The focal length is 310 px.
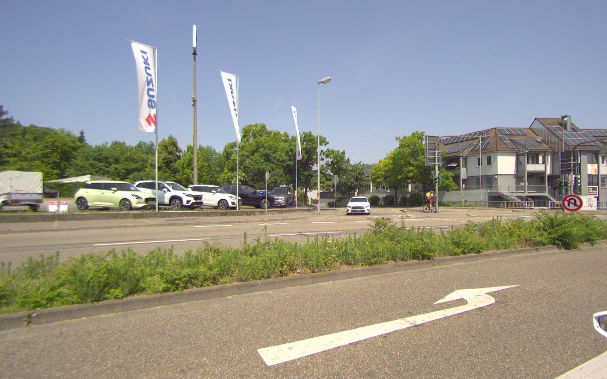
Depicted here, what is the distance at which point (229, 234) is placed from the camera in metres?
10.1

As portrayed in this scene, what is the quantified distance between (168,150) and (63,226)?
58.2m

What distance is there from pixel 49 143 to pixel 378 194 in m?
68.6

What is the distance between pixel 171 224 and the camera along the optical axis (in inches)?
501

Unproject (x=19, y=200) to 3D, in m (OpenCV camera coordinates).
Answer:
(-11.98, 0.34, 13.01)

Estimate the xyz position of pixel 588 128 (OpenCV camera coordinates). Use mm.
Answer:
(45355, -9871, 50006)

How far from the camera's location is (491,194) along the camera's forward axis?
1739 inches

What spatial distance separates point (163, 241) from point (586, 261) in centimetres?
1049

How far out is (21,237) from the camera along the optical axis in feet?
28.5

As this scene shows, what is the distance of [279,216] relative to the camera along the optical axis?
689 inches

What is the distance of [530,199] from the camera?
130ft

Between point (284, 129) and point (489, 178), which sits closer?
point (489, 178)

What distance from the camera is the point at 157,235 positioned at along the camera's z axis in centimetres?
953

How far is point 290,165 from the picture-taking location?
30.6 meters

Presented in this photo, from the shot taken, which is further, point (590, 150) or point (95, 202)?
point (590, 150)

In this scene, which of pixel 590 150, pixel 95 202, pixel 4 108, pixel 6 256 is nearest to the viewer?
pixel 6 256

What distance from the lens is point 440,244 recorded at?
23.5 feet

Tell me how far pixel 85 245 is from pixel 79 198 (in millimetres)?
9871

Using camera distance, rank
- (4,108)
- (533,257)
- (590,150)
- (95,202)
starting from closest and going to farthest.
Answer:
(533,257) → (95,202) → (590,150) → (4,108)

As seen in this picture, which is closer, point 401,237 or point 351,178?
point 401,237

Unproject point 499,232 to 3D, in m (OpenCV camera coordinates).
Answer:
(5.64, 1.13, 9.05)

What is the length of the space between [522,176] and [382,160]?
2036cm

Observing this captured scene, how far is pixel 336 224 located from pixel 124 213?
31.6ft
